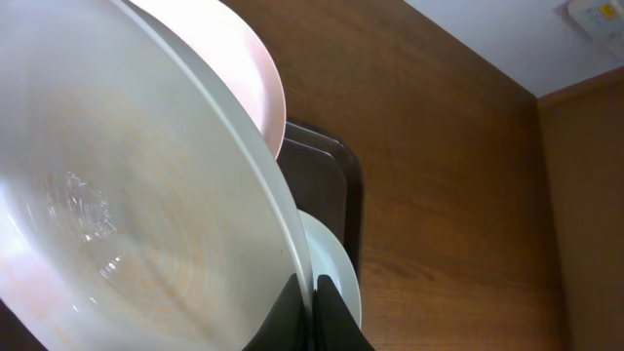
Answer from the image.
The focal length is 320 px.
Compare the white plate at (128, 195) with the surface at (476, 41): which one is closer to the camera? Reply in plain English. Of the white plate at (128, 195) and the surface at (476, 41), nearest the camera position is the white plate at (128, 195).
